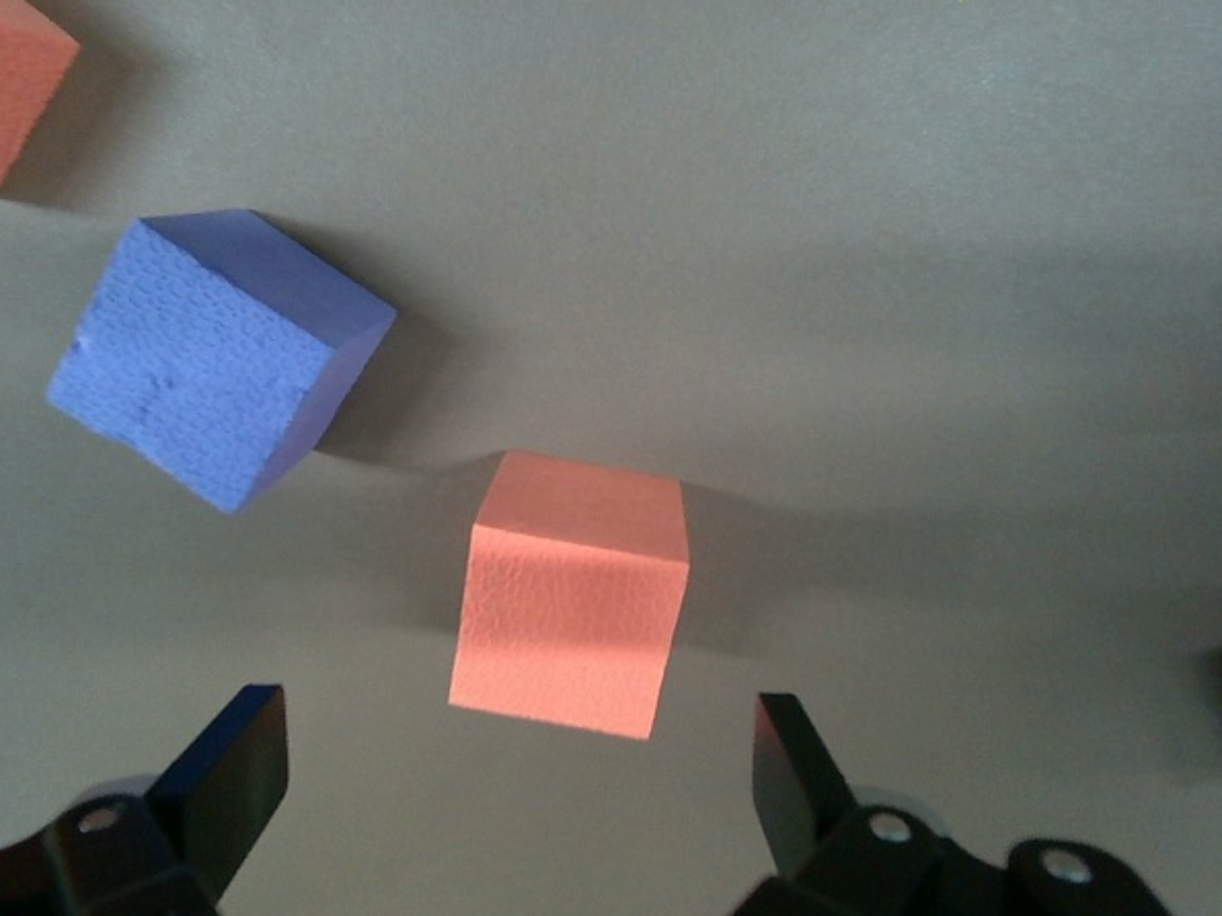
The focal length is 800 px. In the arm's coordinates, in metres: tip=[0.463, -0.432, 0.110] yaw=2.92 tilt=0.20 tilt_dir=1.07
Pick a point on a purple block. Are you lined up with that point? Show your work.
Purple block: pixel (220, 350)
Going straight down, the gripper lands at: (544, 605)
Offset right in the image ≈ -0.081 m
Offset up in the image ≈ 0.070 m
Image right, in the arm's axes = (cos(yaw), sin(yaw)) = (cos(2.92), sin(2.92)) = (-0.976, 0.220)
Image up, in the arm's axes = (-sin(yaw), cos(yaw)) = (-0.220, -0.976)
Move = offset right × image right + offset up × image up = -0.081 × (-0.976, 0.220) + 0.070 × (-0.220, -0.976) = (0.064, -0.086) m
New position = tip + move = (0.463, -0.432) + (0.064, -0.086) = (0.527, -0.518) m
Length of the move = √(0.064² + (-0.086)²) = 0.107 m
Lined up (within 0.02 m)? 0.107 ≥ 0.02, so no
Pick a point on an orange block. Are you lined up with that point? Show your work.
Orange block: pixel (576, 578)
Going straight down, the gripper lands at: (544, 605)
Offset right in the image ≈ 0.008 m
Offset up in the image ≈ 0.008 m
Image right, in the arm's axes = (cos(yaw), sin(yaw)) = (cos(2.92), sin(2.92)) = (-0.976, 0.220)
Image up, in the arm's axes = (-sin(yaw), cos(yaw)) = (-0.220, -0.976)
Move = offset right × image right + offset up × image up = 0.008 × (-0.976, 0.220) + 0.008 × (-0.220, -0.976) = (-0.010, -0.006) m
New position = tip + move = (0.463, -0.432) + (-0.010, -0.006) = (0.453, -0.438) m
Length of the move = √((-0.010)² + (-0.006)²) = 0.012 m
Lined up (within 0.02 m)? 0.012 < 0.02, so yes
